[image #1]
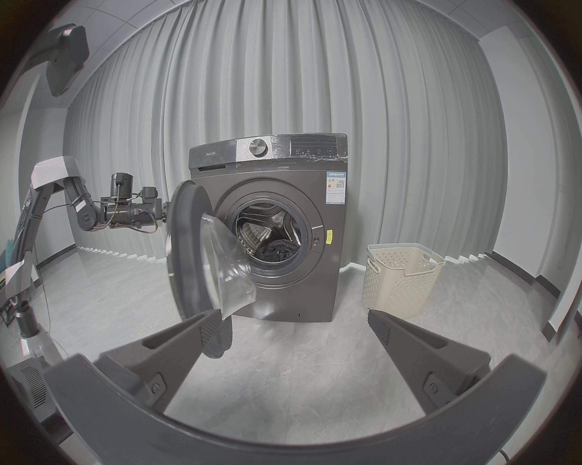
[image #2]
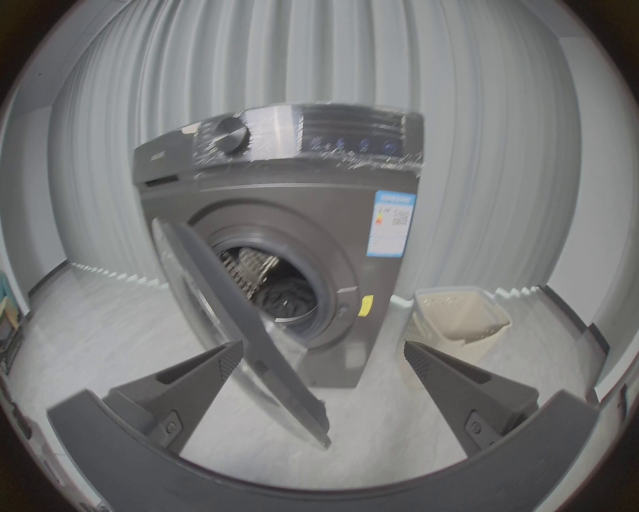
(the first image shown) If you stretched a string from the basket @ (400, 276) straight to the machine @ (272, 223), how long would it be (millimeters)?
685
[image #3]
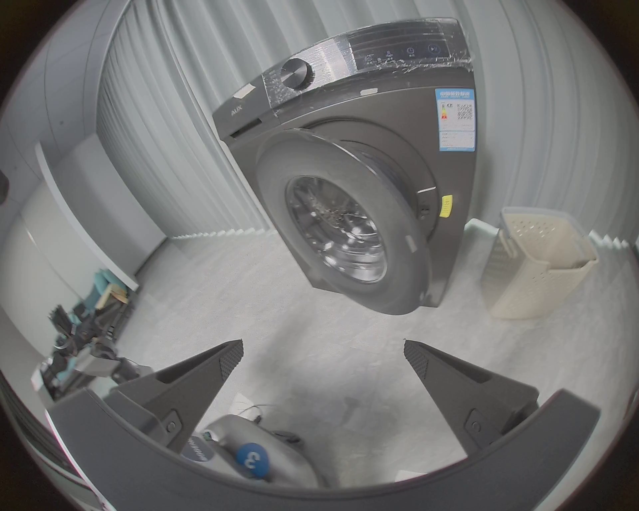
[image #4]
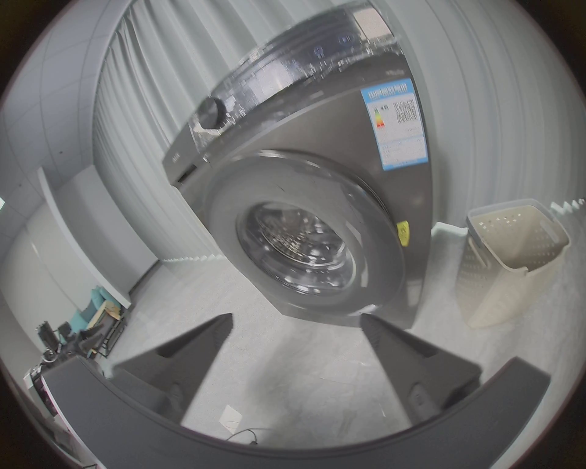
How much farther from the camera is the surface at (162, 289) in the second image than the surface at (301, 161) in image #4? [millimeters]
795
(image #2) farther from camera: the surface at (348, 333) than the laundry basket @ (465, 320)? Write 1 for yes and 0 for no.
0
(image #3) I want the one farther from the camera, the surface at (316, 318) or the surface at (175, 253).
surface at (175, 253)
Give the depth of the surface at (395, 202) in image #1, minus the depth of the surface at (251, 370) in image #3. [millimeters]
345
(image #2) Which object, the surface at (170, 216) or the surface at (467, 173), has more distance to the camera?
surface at (467, 173)
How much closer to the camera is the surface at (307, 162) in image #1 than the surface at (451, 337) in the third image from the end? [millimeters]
212
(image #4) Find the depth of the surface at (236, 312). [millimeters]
929
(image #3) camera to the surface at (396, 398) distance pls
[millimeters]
443
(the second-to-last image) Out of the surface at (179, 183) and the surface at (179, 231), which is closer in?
surface at (179, 183)
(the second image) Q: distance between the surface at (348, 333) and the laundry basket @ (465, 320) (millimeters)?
682
